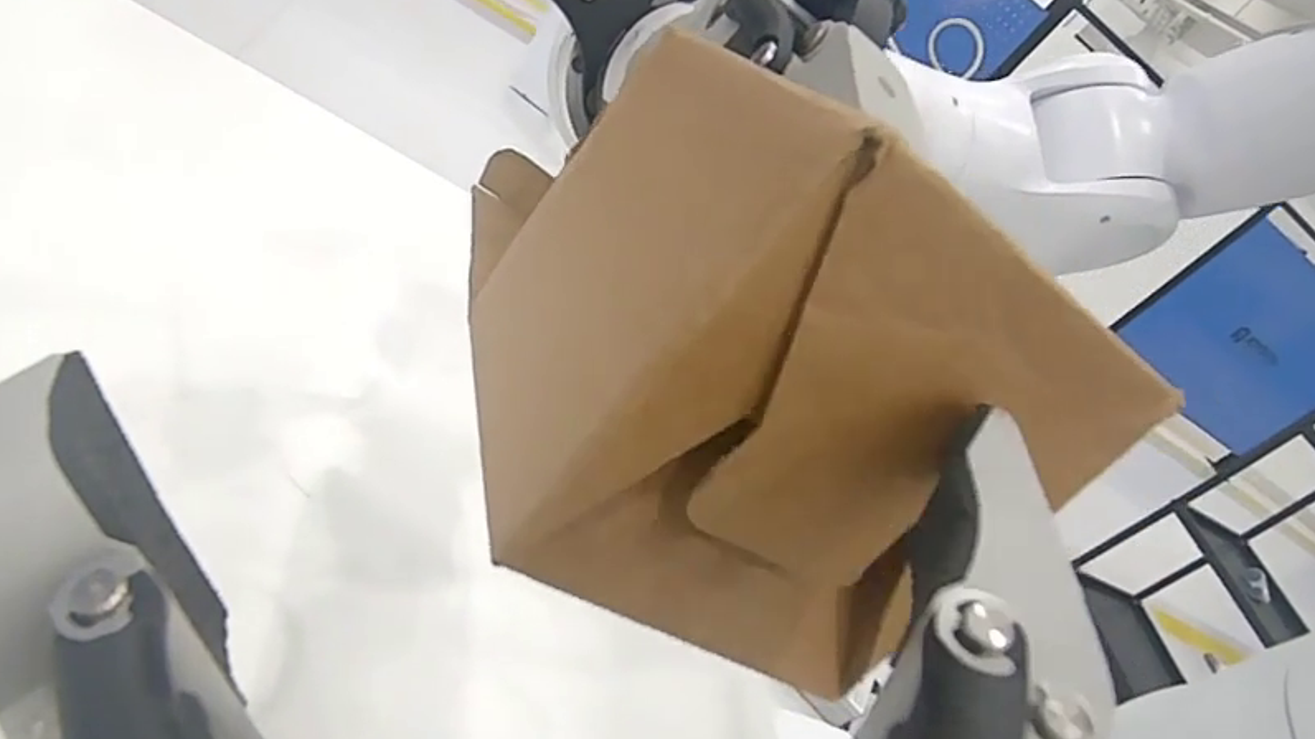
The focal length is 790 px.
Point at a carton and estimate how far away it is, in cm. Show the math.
Pixel: (771, 350)
Edge pixels: (557, 588), (938, 174)
Apparent size = √((938 − 557)² + (588 − 174)²) = 563 px
Physical size ≈ 8.0 cm
Distance from the camera = focal length × physical size ÷ apparent size = 790 × 8.0 ÷ 563 = 11.2 cm
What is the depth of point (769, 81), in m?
0.111
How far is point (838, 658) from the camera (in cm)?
14.6
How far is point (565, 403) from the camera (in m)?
0.120
